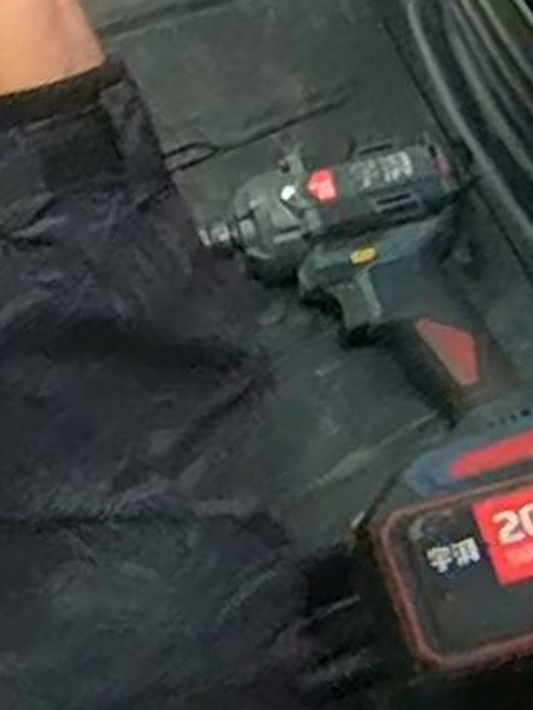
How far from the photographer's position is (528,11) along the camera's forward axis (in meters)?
0.524

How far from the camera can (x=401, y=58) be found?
0.675m

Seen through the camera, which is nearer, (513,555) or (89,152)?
(89,152)

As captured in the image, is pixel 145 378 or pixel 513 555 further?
pixel 513 555

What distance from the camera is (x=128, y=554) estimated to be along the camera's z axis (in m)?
0.329

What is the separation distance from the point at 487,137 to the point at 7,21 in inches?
15.83

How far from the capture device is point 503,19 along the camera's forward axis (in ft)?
1.818

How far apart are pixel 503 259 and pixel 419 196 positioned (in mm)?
72

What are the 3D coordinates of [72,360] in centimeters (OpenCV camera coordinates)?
(-5.3, 0.1, 30.8)

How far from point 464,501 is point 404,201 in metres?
0.159

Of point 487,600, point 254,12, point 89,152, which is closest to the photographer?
point 89,152

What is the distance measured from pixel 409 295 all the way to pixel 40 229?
1.012ft

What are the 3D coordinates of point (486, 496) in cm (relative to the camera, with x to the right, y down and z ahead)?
(9.8, 6.3, 51.5)

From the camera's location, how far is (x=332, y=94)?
66.8 cm

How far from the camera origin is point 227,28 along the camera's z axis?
0.679 meters

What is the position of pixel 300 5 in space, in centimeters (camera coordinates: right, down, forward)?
(2.0, -20.6, 67.9)

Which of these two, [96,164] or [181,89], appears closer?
[96,164]

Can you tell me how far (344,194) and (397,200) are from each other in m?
0.027

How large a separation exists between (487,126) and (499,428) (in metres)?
0.195

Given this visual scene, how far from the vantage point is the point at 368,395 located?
2.008 ft

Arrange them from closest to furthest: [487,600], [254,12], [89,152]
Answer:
[89,152] → [487,600] → [254,12]

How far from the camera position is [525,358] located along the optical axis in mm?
612

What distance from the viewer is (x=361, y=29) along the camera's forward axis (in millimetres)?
683
